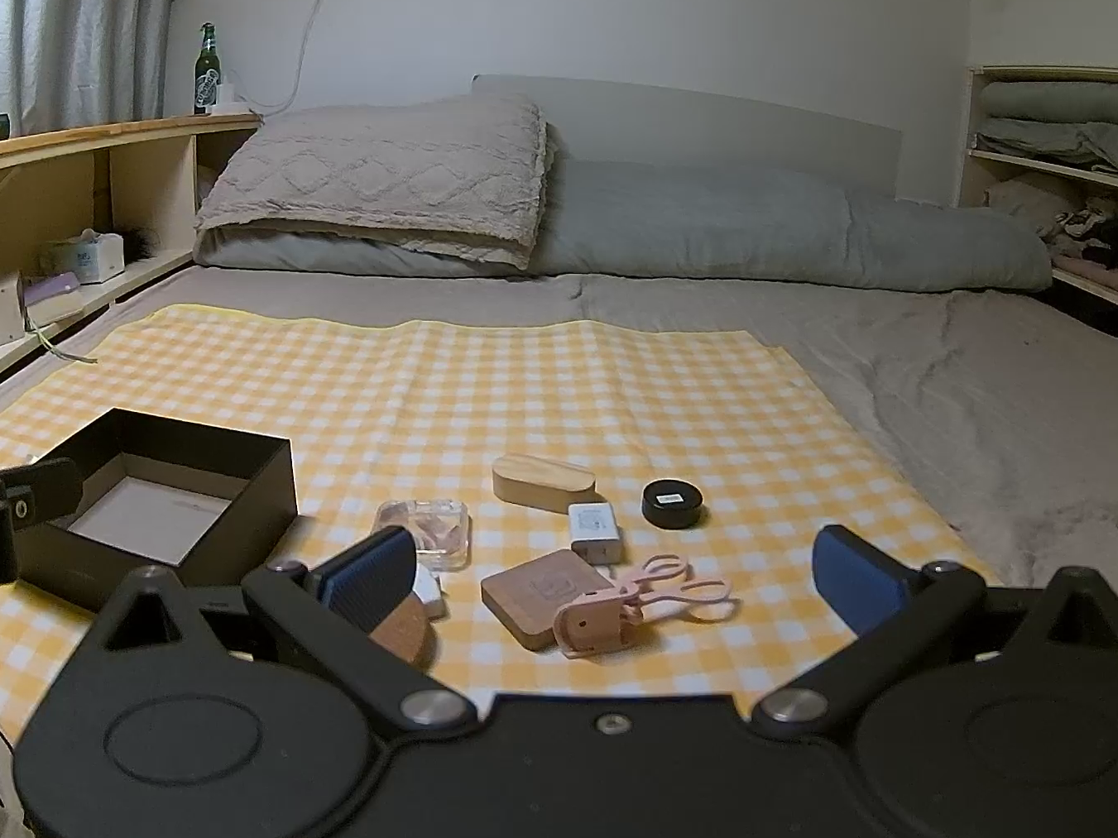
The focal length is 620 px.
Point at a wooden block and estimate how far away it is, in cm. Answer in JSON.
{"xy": [520, 481], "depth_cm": 49.0}
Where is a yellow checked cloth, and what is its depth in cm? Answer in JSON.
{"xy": [410, 409], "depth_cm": 64.3}
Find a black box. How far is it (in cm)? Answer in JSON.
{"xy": [199, 499], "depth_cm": 43.2}
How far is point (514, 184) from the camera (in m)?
1.100
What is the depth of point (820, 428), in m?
0.659
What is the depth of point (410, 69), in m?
1.315
